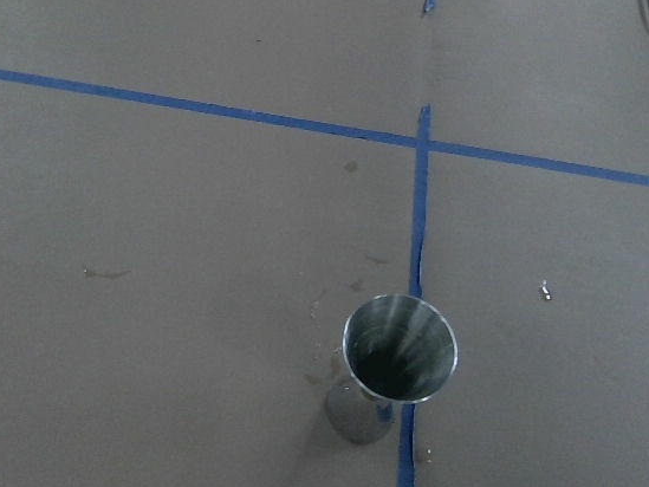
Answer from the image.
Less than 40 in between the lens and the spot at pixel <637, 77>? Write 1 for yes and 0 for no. 1
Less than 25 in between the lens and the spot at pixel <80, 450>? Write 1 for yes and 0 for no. 1
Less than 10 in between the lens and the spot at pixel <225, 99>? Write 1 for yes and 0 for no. 0
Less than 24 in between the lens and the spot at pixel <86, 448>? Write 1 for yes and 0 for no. 1
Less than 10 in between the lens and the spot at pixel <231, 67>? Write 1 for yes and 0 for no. 0
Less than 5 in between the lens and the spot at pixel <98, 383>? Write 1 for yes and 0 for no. 0
